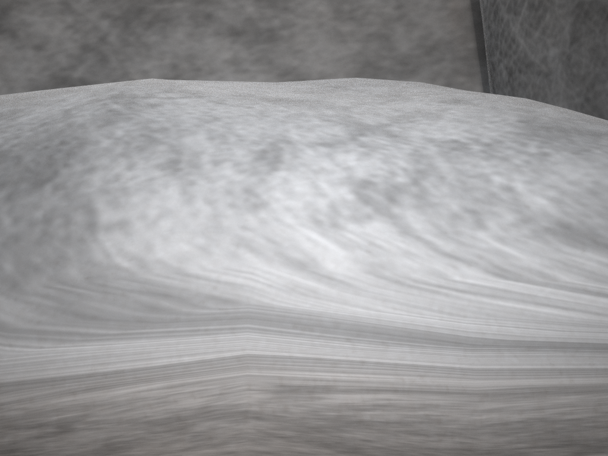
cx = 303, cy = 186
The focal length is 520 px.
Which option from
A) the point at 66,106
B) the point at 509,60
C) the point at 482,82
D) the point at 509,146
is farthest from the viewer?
the point at 482,82

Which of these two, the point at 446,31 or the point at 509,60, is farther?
the point at 446,31

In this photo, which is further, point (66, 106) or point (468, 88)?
point (468, 88)

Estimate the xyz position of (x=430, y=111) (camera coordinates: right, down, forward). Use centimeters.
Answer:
(5, -3, 23)

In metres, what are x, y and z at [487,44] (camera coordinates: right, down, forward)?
(0.14, -0.11, 0.41)

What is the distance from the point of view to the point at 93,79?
17.5 inches

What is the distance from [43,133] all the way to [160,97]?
5 centimetres

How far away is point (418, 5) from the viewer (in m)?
0.43

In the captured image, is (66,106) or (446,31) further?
(446,31)

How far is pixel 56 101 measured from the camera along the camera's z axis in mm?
225

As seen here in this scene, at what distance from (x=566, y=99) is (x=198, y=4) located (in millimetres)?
294

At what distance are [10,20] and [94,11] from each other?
73 millimetres

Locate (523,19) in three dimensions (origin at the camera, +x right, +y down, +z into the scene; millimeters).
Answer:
(152, -115, 363)

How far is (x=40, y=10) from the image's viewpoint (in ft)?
1.47

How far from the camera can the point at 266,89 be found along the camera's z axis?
0.93 feet

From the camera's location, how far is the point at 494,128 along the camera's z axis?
20 cm

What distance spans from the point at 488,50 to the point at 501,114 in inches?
8.4

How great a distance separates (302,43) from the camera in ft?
1.43

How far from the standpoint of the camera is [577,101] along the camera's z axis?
1.11ft

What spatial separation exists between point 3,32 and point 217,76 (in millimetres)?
188

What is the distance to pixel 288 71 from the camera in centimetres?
44

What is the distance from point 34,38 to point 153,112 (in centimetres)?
31

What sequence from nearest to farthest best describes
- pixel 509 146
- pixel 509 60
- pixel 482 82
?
pixel 509 146, pixel 509 60, pixel 482 82
